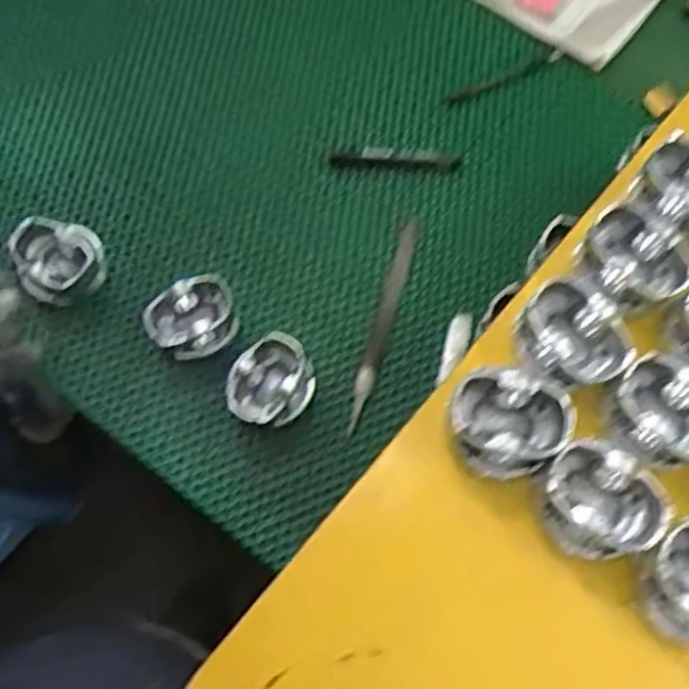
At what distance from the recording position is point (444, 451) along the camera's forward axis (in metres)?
0.506

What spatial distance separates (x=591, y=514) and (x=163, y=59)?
667 mm

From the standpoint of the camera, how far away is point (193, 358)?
2.320ft

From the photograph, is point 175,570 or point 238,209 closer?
point 238,209

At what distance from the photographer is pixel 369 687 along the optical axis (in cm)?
48.2

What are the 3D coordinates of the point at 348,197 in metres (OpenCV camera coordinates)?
(0.004, -0.158, 0.768)

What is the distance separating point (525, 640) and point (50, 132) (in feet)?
2.310

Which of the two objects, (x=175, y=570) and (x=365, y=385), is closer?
(x=365, y=385)

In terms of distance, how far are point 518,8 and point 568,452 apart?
556 mm

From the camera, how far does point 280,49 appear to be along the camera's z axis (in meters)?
0.852

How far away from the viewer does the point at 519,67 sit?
804mm

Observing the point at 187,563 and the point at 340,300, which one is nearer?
the point at 340,300

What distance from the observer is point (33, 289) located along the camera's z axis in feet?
2.313

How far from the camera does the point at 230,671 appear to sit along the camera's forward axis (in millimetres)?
479

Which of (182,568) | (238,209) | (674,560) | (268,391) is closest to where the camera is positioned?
(674,560)

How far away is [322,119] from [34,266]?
334 millimetres

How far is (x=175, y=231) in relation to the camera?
0.755 m

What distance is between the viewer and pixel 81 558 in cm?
151.3

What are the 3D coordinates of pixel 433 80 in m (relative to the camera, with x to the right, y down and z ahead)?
(0.102, -0.304, 0.811)

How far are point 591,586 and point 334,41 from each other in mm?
659

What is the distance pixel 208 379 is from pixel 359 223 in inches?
8.96

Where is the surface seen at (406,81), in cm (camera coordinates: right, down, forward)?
(7.0, -30.0, 80.5)

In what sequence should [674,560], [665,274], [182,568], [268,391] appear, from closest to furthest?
1. [674,560]
2. [665,274]
3. [268,391]
4. [182,568]
